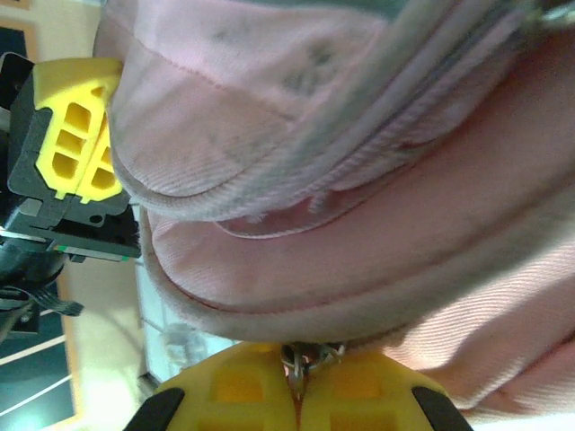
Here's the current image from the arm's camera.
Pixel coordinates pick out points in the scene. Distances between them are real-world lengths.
The distance of pixel [411, 181] from pixel [477, 200] is about 1.3 cm.
Taking depth into account, pixel [64, 328] and pixel [264, 356] are 67.7 cm apart.
The z-distance from the camera to pixel [506, 99] is 6.5 cm.
